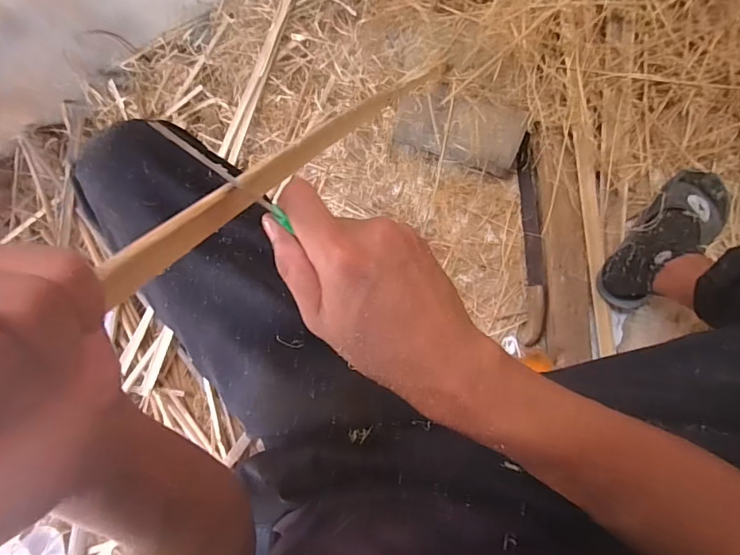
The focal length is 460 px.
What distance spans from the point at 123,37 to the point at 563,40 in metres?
0.757

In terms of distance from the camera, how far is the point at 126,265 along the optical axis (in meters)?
0.165

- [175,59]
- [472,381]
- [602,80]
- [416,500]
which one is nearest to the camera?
[472,381]

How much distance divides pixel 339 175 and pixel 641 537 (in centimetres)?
68.1

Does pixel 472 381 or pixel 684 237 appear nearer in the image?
pixel 472 381

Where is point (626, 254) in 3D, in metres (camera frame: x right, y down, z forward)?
(0.370, -0.033, 0.654)

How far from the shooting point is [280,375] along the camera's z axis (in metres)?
0.394

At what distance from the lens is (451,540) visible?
0.315 metres

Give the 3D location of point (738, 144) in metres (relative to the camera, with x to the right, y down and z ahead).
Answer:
(0.574, -0.207, 0.706)

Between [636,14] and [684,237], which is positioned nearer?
[684,237]

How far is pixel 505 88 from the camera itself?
714 millimetres

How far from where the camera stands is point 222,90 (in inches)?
33.77

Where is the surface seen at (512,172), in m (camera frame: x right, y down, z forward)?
(0.243, -0.179, 0.773)

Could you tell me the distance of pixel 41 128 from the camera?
91.1cm

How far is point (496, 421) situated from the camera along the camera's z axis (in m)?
0.230

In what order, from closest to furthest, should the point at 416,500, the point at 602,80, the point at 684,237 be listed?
the point at 416,500 → the point at 684,237 → the point at 602,80

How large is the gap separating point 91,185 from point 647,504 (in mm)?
432

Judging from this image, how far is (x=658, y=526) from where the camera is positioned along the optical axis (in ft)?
0.770

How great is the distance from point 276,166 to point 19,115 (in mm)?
919

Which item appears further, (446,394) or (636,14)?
(636,14)

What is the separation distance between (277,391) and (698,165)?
73.3cm

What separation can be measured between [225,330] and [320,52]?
625 mm

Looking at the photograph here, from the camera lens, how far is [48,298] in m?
0.119
